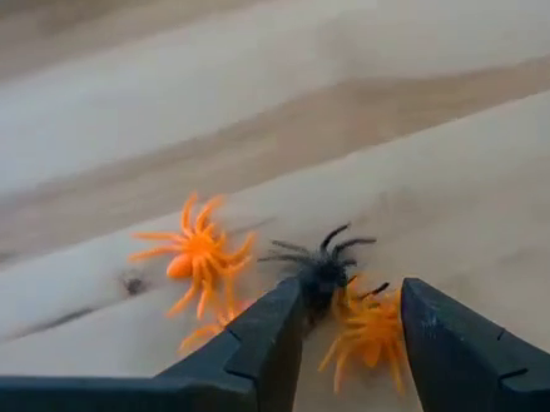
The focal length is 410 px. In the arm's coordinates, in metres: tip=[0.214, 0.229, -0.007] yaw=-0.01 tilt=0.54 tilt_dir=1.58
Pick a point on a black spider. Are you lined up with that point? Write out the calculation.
Black spider: pixel (321, 264)
Going straight down, the gripper lands at: (356, 299)
Offset right in the image ≈ -0.010 m
Offset up in the image ≈ 0.010 m
Image right, in the arm's axes = (cos(yaw), sin(yaw)) = (cos(-0.01), sin(-0.01)) = (1.000, -0.010)
Image up, in the arm's axes = (-sin(yaw), cos(yaw)) = (0.010, 1.000)
Move = offset right × image right + offset up × image up = -0.010 × (1.000, -0.010) + 0.010 × (0.010, 1.000) = (-0.010, 0.010) m
Target = tip + move = (0.214, 0.229) + (-0.010, 0.010) = (0.204, 0.239) m
Distance to move = √((-0.010)² + 0.010²) = 0.014 m
Lined up (within 0.02 m)? 0.014 < 0.02, so yes
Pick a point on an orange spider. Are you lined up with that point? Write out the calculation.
Orange spider: pixel (201, 263)
Going straight down, the gripper lands at: (356, 299)
Offset right in the image ≈ -0.043 m
Offset up in the image ≈ 0.011 m
Image right, in the arm's axes = (cos(yaw), sin(yaw)) = (cos(-0.01), sin(-0.01)) = (1.000, -0.010)
Image up, in the arm's axes = (-sin(yaw), cos(yaw)) = (0.010, 1.000)
Move = offset right × image right + offset up × image up = -0.043 × (1.000, -0.010) + 0.011 × (0.010, 1.000) = (-0.043, 0.011) m
Target = tip + move = (0.214, 0.229) + (-0.043, 0.011) = (0.171, 0.240) m
Distance to move = √((-0.043)² + 0.011²) = 0.044 m
Lined up (within 0.02 m)? 0.044 ≥ 0.02, so no
